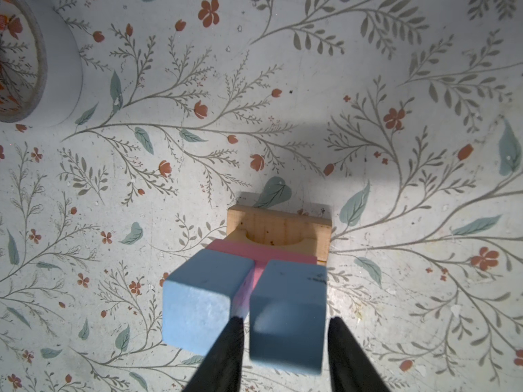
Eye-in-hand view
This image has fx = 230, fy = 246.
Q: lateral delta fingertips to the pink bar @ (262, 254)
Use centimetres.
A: Should be 1.1cm left.
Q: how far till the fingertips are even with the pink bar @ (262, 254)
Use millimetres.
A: 36mm from the fingertips.
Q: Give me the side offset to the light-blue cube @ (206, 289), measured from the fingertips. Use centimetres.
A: Maybe 3.1cm left.
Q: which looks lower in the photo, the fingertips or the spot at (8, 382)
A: The spot at (8, 382) is lower in the photo.
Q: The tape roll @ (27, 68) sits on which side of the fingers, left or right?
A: Left.
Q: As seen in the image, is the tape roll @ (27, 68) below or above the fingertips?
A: In the image, the tape roll @ (27, 68) is above the fingertips.
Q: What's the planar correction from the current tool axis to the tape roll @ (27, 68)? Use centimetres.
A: Shift 21.6cm left and 9.3cm up.
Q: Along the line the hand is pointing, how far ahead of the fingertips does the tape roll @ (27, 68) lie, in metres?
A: That'd be 0.159m.
